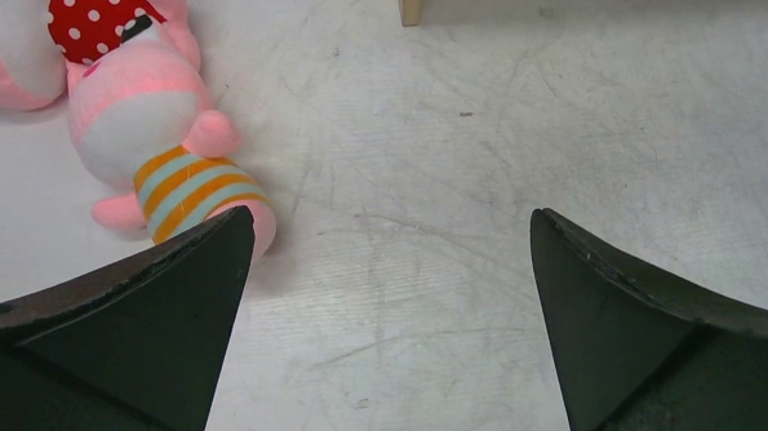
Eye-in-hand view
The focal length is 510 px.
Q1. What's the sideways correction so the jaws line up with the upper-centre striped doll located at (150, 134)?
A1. left: 161 millimeters

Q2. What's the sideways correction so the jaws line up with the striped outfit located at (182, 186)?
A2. left: 139 millimeters

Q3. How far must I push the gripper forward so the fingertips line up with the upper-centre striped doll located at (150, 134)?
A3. about 129 millimeters

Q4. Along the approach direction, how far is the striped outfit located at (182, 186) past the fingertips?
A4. about 103 millimeters

